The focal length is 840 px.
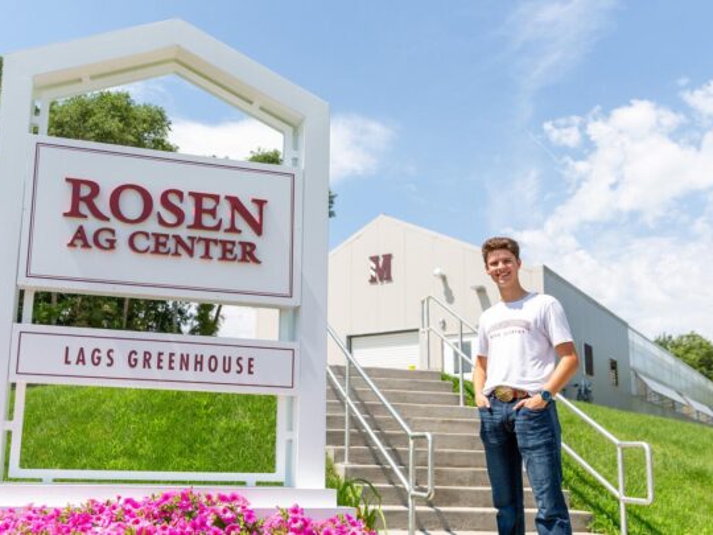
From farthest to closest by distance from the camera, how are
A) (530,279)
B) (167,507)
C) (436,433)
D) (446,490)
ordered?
(530,279) → (436,433) → (446,490) → (167,507)

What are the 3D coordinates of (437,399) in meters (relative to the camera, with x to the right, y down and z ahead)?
(0.92, 1.49, 9.44)

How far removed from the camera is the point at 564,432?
29.9 ft

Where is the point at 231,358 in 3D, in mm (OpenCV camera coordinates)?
(-674, 493, 4547)

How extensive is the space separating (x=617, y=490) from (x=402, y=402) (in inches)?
101

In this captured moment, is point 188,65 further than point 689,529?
No

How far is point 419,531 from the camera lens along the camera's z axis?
606 cm

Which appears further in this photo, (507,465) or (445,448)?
(445,448)

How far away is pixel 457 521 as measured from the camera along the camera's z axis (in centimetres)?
627

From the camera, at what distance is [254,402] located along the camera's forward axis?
8909 mm

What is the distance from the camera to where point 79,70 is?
15.8 feet

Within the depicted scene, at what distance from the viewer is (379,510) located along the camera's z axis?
5.79 metres

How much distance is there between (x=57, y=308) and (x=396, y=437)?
16511mm

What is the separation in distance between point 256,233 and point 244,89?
920 mm

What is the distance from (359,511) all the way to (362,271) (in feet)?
49.9

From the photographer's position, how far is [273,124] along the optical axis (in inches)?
203

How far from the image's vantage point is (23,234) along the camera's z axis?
443cm

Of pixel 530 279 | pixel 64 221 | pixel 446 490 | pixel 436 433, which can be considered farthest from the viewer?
pixel 530 279

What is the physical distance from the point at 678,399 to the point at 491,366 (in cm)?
2793

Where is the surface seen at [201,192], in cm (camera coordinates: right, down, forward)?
(-87, -42, 473)

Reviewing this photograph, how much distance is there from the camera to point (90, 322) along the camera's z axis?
2292cm

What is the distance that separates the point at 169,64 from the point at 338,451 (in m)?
3.67

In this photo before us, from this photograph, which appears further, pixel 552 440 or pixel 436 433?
pixel 436 433
